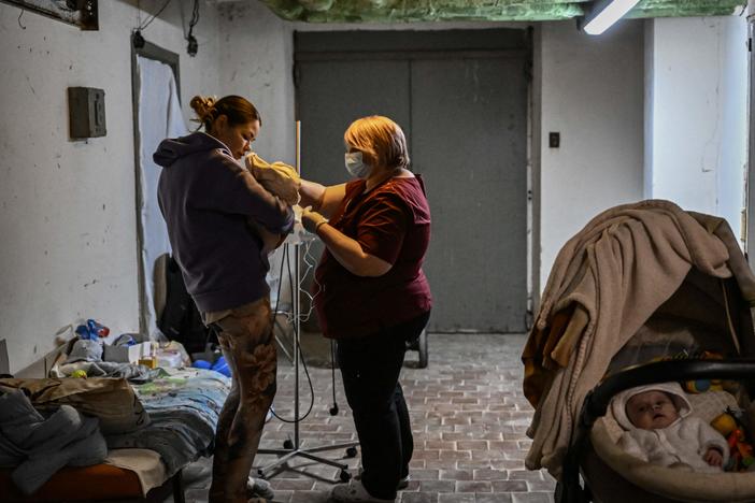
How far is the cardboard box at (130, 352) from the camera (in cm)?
472.7
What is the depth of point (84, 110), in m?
4.715
